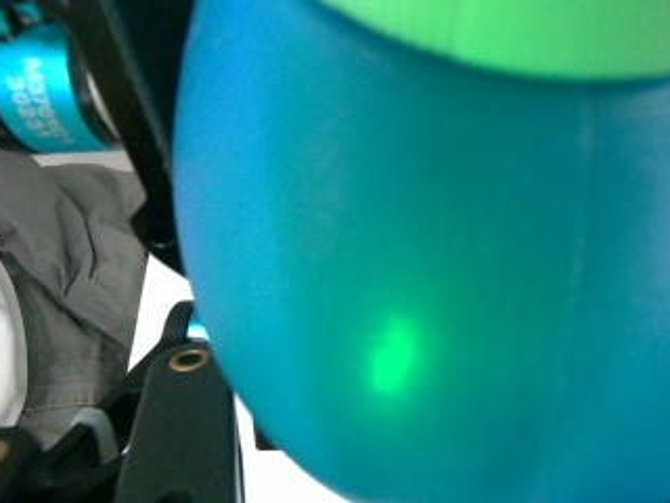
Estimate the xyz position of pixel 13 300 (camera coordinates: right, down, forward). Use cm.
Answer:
(-23.8, 3.7, 35.1)

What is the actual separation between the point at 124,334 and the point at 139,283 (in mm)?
45

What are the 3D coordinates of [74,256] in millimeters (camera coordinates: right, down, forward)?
(-198, 4, 358)

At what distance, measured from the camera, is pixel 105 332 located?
1.210ft

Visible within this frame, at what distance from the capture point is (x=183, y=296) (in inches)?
12.33

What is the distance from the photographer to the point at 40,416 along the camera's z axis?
1.120 ft

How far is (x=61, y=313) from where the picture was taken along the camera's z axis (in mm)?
370

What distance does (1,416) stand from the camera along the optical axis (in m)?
0.316

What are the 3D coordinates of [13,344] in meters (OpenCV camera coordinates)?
(-0.226, 0.066, 0.334)

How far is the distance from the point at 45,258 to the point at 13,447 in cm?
32.2

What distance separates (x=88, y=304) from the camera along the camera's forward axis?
1.165ft

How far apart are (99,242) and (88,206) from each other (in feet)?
0.153

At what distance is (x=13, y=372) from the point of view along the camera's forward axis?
32.9 cm

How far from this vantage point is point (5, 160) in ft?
1.178

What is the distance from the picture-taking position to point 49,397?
1.136ft
